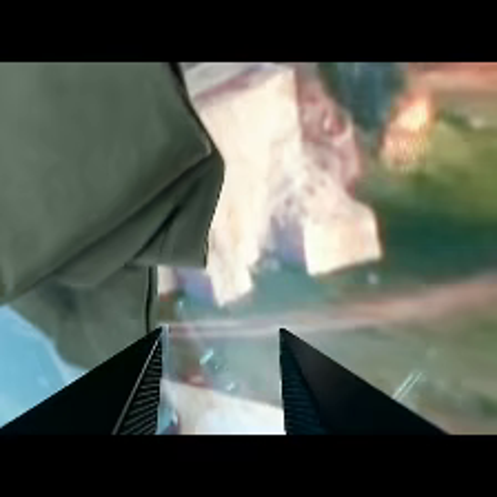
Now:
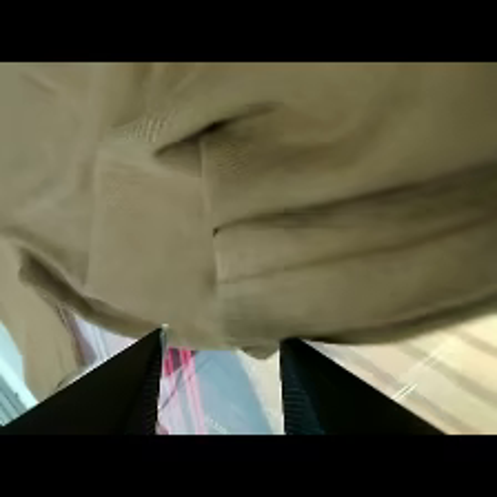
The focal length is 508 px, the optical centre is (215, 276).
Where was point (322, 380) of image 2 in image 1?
on the gripper
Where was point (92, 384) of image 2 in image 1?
on the gripper
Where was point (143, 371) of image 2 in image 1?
on the gripper
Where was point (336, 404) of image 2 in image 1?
on the gripper
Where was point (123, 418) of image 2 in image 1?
on the gripper
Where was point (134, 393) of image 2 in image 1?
on the gripper
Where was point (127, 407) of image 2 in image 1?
on the gripper
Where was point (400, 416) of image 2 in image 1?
on the gripper
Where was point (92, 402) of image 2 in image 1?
on the gripper
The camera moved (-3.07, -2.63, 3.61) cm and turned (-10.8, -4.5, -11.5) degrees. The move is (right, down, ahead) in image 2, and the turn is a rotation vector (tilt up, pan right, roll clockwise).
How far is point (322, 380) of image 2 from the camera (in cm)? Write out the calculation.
Match in image 1: it moves with the camera, so can't triangulate
Depth by eye: about 15.0 cm
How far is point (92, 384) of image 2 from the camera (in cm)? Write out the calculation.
Match in image 1: it moves with the camera, so can't triangulate
Depth by eye: about 14.4 cm
